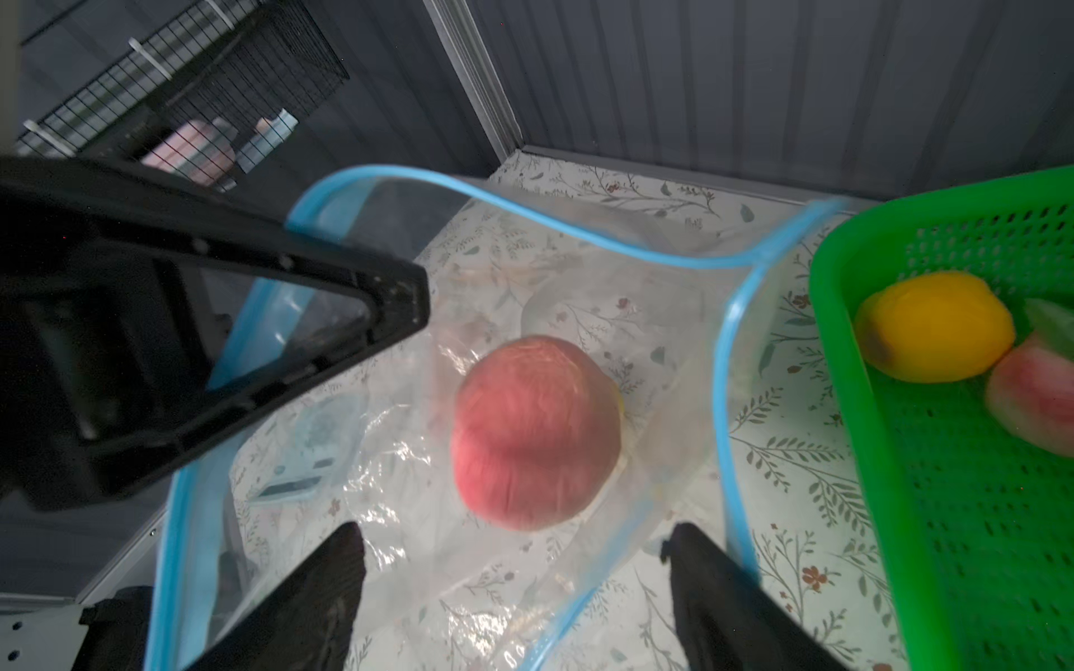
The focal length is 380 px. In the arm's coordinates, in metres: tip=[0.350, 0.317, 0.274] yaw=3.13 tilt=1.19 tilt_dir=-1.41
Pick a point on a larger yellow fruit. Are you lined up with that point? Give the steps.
Larger yellow fruit: at (934, 327)
Where the gripper would land if lowered straight down: (657, 624)
Offset right in the picture ≈ 0.208 m
Offset up in the picture ≈ 0.132 m
Picture right, in the arm's axes = (cos(yaw), sin(yaw)) = (cos(3.13), sin(3.13)) = (-1.000, 0.012)
Picture up, in the arm's axes = (-sin(yaw), cos(yaw)) = (-0.012, -1.000)
Move = offset right × picture right + offset up × picture up = 0.208 × (-1.000, 0.012) + 0.132 × (-0.012, -1.000) = (-0.210, -0.130) m
Goal = tip + move = (0.350, 0.317) + (-0.210, -0.130) = (0.140, 0.187) m
Length of the move = √((-0.210)² + (-0.130)²) = 0.247 m
Lined up (within 0.02 m)? 0.247 ≥ 0.02, so no
